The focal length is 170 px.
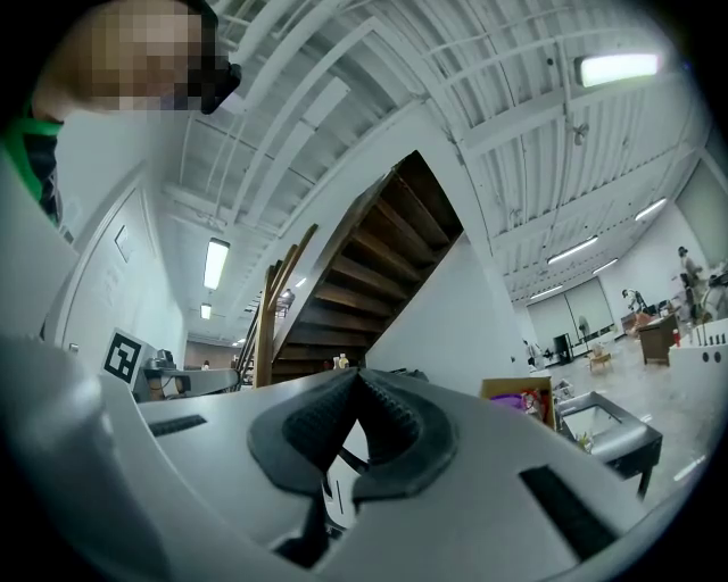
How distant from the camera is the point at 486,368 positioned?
1.42 meters

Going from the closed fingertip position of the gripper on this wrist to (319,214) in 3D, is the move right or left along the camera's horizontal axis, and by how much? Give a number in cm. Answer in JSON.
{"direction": "left", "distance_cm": 34.6}

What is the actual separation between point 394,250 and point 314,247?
810 millimetres

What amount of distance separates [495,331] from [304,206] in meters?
2.13

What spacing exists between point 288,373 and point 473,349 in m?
2.06

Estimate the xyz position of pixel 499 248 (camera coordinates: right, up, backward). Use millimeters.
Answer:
(2020, 564, -2089)

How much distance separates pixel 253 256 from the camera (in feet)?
6.82

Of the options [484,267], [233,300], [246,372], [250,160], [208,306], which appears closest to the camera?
[250,160]

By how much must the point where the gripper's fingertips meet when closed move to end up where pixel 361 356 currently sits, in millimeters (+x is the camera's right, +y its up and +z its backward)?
(-4, -956, -2277)

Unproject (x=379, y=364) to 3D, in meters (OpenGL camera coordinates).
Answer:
(0.233, -1.038, -2.175)

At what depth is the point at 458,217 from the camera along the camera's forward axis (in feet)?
4.79

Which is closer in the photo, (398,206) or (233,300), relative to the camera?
(398,206)

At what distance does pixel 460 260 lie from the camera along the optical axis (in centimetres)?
183.8

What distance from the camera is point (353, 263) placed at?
1.48 meters

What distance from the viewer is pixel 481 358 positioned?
1476mm

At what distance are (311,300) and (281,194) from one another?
3.309 feet

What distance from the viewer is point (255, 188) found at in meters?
1.21

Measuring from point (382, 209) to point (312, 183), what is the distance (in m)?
0.68

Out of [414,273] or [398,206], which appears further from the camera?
[414,273]

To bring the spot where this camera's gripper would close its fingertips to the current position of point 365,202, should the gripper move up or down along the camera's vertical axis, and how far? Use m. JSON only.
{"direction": "up", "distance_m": 0.634}

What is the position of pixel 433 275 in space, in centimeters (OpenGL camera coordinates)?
(87.4, 13.6, -198.9)

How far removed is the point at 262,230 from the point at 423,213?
1.50 m

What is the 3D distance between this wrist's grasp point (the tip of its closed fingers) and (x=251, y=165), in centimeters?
127.7

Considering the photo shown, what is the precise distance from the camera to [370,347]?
232.0 cm

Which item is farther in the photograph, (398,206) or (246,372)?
(246,372)

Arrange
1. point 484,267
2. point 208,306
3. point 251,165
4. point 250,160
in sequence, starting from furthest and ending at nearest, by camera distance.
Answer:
1. point 208,306
2. point 484,267
3. point 250,160
4. point 251,165

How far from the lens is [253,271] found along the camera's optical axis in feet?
7.54
